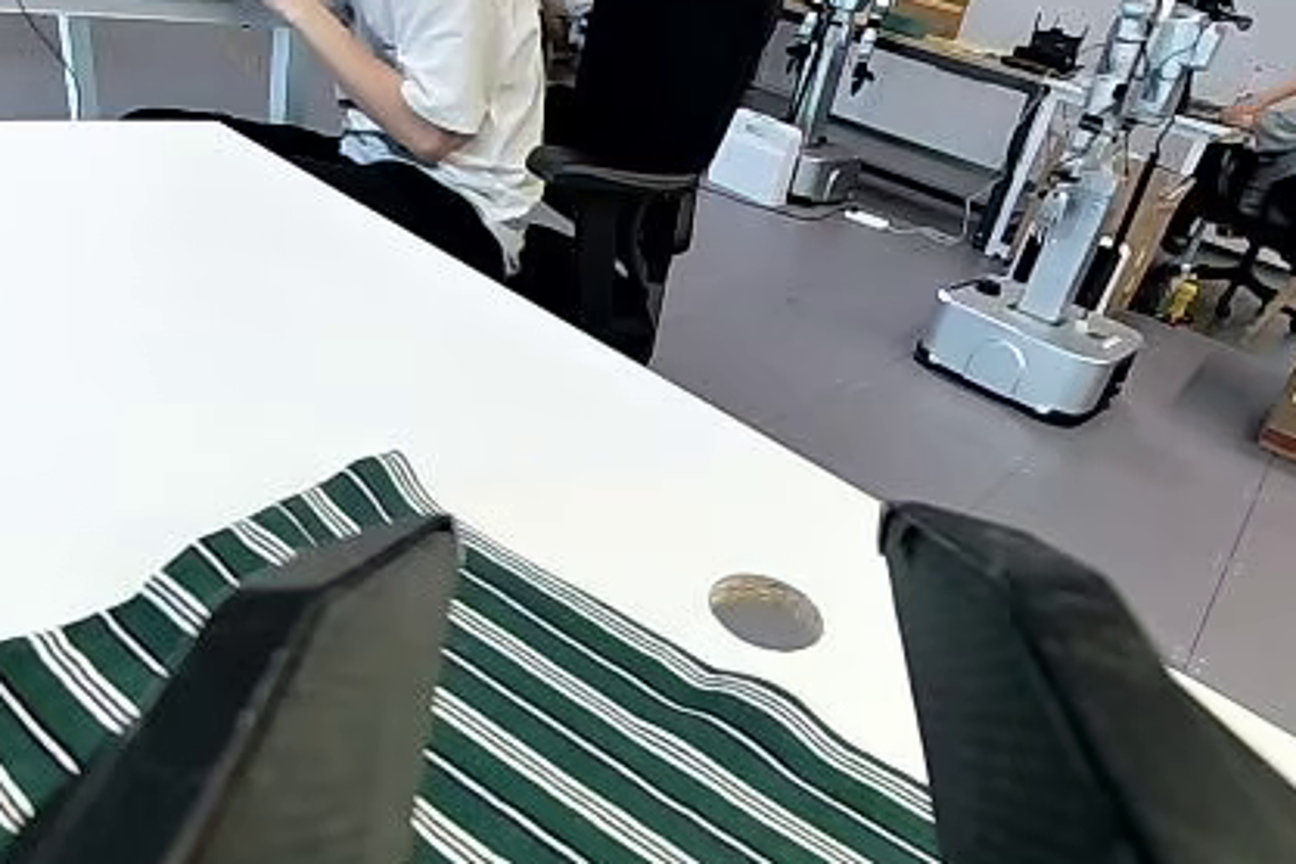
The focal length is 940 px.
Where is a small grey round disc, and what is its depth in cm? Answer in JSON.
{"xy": [762, 610], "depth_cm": 39.7}
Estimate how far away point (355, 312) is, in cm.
54.0
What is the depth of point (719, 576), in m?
0.41
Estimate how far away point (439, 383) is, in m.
0.50
